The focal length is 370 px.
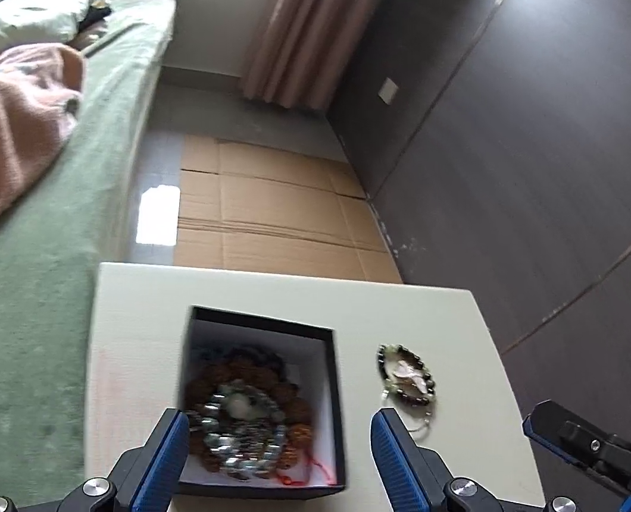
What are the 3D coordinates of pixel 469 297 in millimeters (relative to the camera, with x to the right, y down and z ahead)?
(208, 49, 461)

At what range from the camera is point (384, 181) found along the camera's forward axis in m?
1.30

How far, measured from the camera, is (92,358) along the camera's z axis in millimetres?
226

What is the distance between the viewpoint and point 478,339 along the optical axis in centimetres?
41.4

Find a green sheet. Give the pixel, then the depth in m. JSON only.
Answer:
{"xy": [37, 323], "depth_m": 0.223}

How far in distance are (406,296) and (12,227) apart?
0.43 metres

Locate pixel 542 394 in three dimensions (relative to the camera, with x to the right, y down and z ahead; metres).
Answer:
(0.502, 0.272, 0.644)

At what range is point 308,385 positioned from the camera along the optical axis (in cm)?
26.4

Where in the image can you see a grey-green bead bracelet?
(240, 433)

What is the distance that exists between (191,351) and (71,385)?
0.317 feet

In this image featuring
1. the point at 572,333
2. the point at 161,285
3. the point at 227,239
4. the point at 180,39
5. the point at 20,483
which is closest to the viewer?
the point at 20,483

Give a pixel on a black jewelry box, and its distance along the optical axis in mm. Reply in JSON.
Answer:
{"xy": [330, 382], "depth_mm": 240}

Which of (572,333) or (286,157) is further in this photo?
(286,157)

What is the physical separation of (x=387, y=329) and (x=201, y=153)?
3.496 ft

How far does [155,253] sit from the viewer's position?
860mm

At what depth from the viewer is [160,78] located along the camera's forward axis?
1447mm

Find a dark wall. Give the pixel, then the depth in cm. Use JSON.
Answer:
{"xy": [543, 174], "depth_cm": 71.9}

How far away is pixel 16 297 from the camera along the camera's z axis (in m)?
0.23

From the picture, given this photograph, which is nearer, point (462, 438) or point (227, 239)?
point (462, 438)

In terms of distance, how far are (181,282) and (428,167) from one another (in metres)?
0.97

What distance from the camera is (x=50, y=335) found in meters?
0.22
